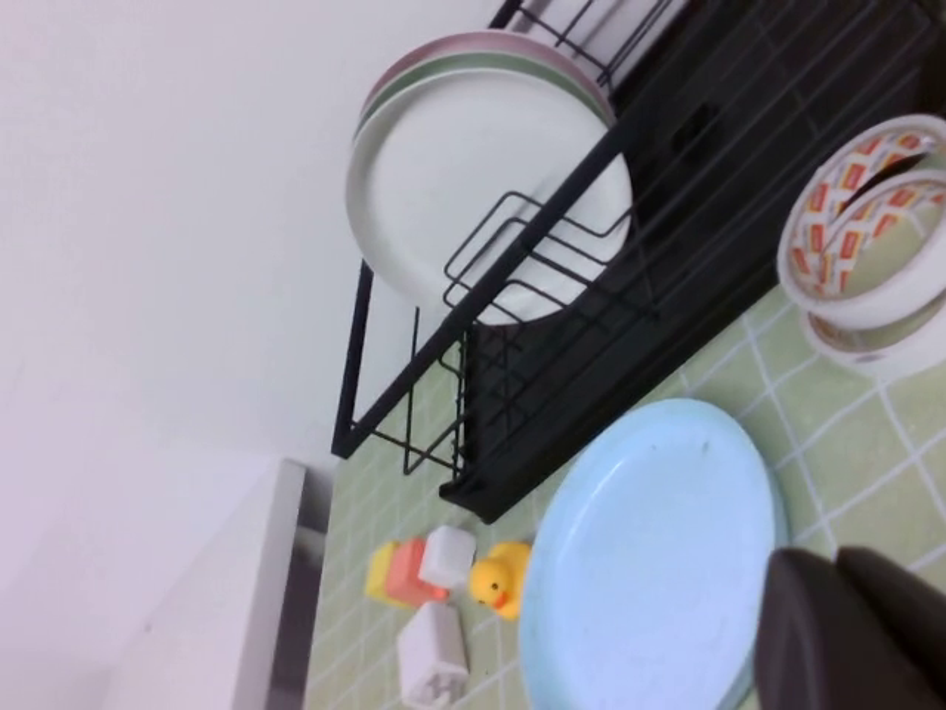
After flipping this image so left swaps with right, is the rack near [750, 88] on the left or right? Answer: left
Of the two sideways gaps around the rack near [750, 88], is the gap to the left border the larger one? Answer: yes
